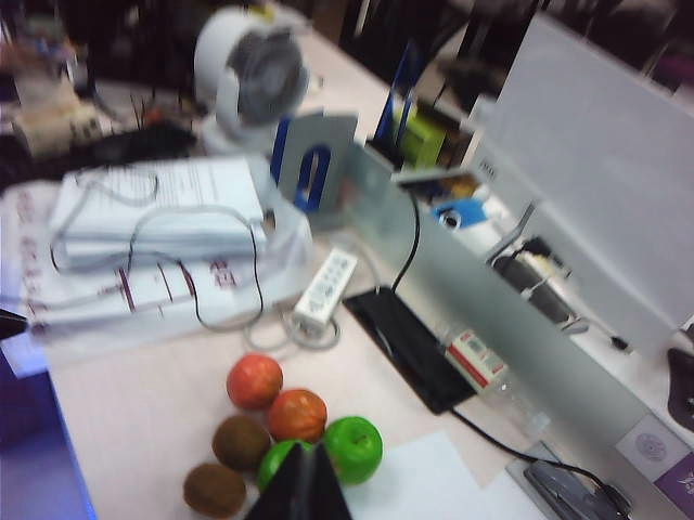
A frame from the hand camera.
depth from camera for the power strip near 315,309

around 799 mm

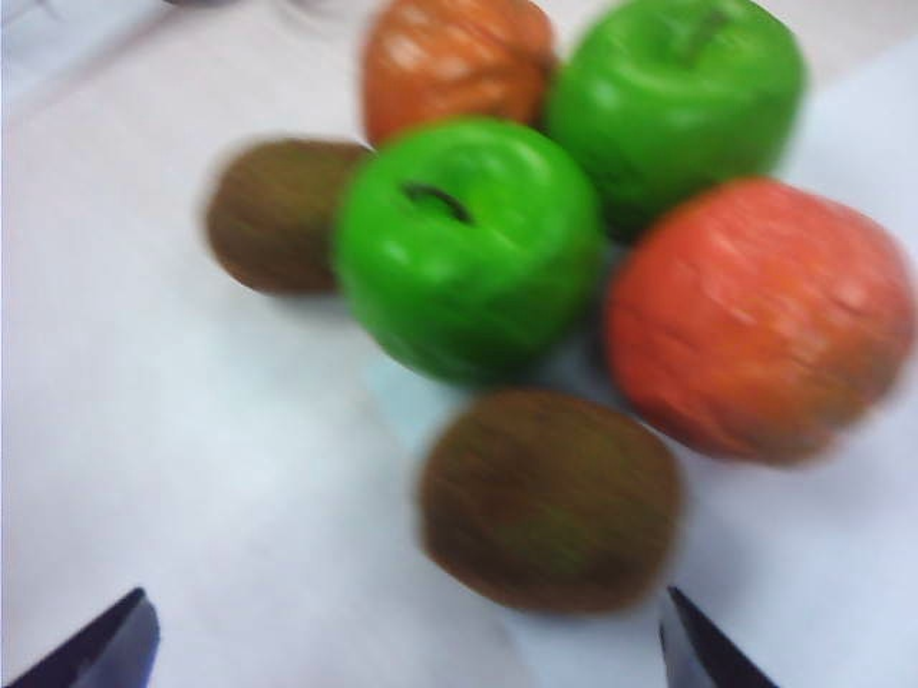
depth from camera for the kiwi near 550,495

around 152 mm

